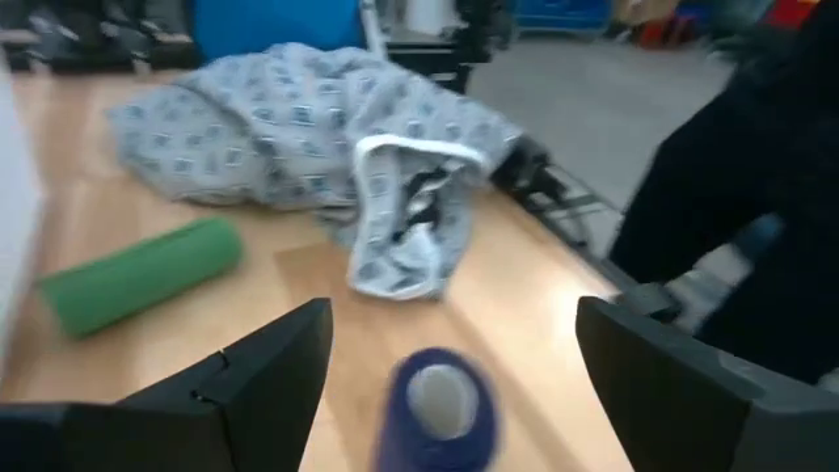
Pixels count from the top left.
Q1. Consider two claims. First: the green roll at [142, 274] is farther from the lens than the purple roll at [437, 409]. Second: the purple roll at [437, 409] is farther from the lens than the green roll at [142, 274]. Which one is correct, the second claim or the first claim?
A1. the first claim

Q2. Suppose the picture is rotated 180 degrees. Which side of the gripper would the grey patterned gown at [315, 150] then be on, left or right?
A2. right

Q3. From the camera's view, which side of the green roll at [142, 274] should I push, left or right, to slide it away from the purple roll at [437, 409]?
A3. right

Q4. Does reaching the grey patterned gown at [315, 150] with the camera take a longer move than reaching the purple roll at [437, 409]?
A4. yes

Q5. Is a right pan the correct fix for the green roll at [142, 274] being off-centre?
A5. no

